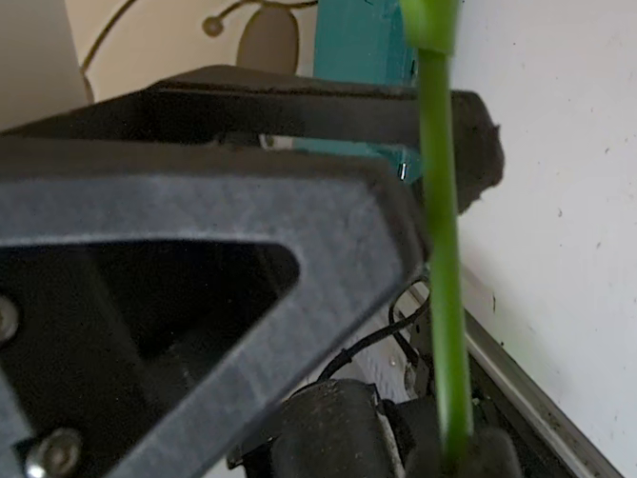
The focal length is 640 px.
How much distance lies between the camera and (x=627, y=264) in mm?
301

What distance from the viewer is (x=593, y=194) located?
0.317 meters

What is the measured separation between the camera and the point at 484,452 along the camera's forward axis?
93mm

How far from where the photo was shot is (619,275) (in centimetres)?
30.7

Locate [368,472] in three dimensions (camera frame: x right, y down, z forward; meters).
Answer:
(0.033, 0.117, 0.381)

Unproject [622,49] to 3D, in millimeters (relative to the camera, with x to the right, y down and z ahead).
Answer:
(151, -87, 286)

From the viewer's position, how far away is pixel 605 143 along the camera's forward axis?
30.5cm

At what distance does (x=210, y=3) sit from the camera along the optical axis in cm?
57.4

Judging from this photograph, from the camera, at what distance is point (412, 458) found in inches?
3.80

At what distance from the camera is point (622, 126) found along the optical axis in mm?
293

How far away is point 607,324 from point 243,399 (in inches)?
10.50

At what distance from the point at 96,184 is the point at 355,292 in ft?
0.135

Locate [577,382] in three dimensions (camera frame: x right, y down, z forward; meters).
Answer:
(0.144, 0.073, 0.347)

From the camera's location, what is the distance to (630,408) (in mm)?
313
